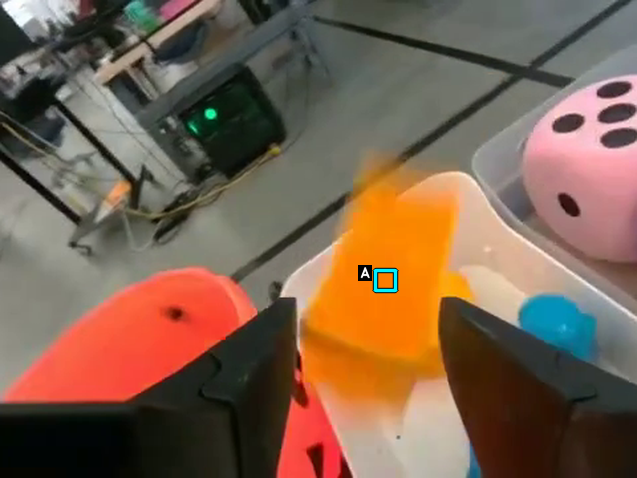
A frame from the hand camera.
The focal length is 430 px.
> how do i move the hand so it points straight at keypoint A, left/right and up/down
Adjust 3 mm right and 7 mm up.
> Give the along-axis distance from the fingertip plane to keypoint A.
Still 7 mm.
